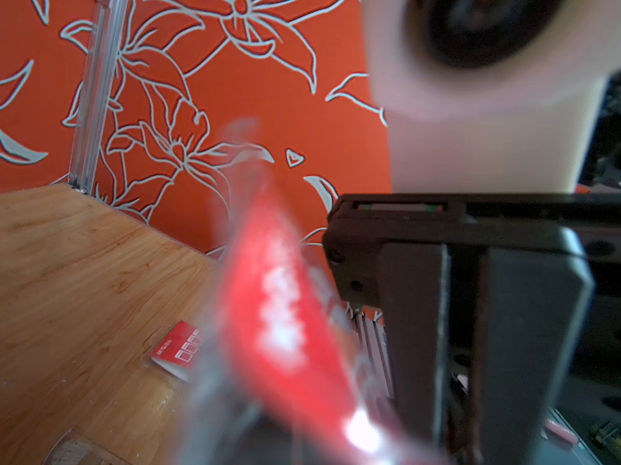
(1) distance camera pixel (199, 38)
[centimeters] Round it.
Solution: 50 cm
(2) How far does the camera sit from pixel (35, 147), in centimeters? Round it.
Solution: 47 cm
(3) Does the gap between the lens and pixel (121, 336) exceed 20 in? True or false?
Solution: false
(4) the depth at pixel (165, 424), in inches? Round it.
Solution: 11 in
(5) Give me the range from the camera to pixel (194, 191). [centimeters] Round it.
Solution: 59 cm
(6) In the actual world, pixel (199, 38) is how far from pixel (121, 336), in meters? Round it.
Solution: 0.52 m
